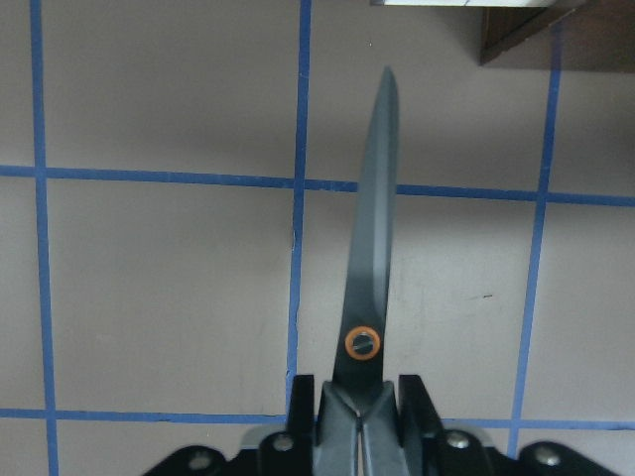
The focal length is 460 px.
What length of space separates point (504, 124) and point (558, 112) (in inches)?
2.10

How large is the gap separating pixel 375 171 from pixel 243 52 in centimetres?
32.4

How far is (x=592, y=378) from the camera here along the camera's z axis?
1.584 ft

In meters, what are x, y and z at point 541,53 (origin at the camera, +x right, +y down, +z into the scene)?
(0.179, -0.151, 0.374)

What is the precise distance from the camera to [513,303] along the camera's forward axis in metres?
0.466

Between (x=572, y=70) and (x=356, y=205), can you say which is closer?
(x=356, y=205)

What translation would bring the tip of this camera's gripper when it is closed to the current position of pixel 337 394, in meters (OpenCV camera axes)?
(-0.007, -0.010, -0.019)

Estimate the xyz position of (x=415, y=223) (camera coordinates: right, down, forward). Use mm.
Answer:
(91, -13, 450)

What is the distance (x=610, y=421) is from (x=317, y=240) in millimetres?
374

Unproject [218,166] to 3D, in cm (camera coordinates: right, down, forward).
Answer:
(-9.7, -6.7, 43.3)

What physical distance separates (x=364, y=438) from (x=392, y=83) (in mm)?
122

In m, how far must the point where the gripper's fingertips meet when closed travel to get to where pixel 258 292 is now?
0.301

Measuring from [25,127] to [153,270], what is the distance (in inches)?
6.84

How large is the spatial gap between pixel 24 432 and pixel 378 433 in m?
0.480

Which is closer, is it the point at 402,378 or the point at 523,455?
the point at 523,455

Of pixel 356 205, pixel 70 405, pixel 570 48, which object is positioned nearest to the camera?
pixel 356 205

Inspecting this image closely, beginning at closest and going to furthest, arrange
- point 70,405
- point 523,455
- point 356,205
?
point 523,455, point 356,205, point 70,405

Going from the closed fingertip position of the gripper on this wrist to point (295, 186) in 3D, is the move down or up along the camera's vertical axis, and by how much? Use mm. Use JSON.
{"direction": "up", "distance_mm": 107}

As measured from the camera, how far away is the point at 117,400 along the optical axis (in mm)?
462

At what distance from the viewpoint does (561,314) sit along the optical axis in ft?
1.544

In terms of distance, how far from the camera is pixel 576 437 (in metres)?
0.492

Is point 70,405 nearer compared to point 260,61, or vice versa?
point 260,61

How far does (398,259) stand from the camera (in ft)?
1.490

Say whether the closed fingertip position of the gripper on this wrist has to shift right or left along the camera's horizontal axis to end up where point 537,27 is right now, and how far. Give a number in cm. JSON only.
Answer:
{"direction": "right", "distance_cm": 13.9}

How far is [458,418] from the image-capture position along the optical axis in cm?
48.2

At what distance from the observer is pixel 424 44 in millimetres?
425

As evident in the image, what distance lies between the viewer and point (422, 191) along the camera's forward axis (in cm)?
44.5
